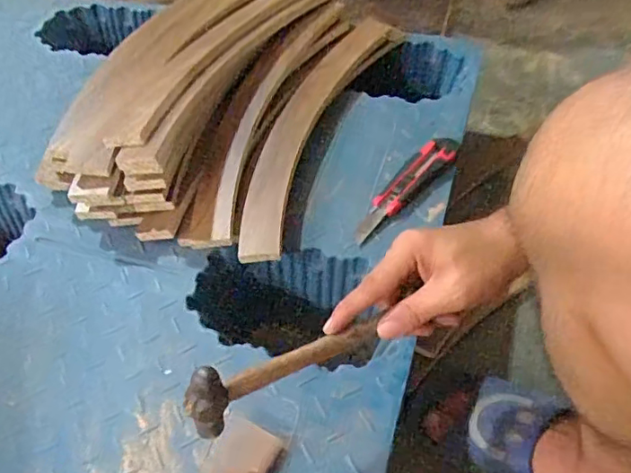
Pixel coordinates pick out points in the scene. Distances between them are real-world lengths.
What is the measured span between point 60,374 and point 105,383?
0.050 metres

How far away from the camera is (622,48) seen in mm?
1047

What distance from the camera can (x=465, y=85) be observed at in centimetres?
79.8

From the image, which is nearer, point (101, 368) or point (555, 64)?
point (101, 368)

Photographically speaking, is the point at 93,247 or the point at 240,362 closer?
the point at 240,362

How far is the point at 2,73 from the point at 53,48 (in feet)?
0.290

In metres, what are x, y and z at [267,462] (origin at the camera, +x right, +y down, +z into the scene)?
(-0.043, 0.199, 0.482)

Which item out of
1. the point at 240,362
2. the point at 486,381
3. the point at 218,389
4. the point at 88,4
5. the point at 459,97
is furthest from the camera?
the point at 88,4

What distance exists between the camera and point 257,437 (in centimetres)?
49.5

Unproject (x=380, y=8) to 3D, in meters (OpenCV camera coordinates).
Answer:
(0.142, -0.501, 1.266)

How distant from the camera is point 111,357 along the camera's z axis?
1.864 feet

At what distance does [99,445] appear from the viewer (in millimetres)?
509

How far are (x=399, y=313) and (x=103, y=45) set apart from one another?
814mm

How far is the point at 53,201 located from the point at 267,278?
0.956ft

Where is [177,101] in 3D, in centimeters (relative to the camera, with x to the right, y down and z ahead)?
(-16.4, -15.9, 67.2)

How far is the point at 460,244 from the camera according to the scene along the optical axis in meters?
0.455

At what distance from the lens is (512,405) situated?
0.593 meters

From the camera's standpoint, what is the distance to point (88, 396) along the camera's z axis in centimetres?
54.0

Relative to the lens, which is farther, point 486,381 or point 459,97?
point 459,97

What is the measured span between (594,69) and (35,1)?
1000 millimetres

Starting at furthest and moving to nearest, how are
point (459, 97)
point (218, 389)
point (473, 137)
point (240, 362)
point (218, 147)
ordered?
1. point (473, 137)
2. point (459, 97)
3. point (218, 147)
4. point (240, 362)
5. point (218, 389)

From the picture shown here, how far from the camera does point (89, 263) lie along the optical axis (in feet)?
2.112

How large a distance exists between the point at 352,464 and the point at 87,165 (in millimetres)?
415
